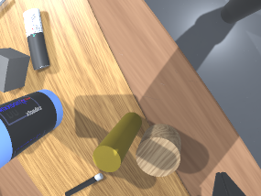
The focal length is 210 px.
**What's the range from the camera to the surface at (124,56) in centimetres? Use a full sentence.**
Measured from the camera, the surface at (124,56) is 22.9cm away.

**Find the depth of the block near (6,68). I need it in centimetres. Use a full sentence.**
Measured from the camera, the block near (6,68) is 22.1cm away.

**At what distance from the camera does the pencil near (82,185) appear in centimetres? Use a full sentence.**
In camera coordinates, the pencil near (82,185) has a depth of 27.0cm.

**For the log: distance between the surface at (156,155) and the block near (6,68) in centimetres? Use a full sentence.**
From the surface at (156,155) to the block near (6,68) it is 19.2cm.

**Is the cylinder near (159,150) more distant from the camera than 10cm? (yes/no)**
yes

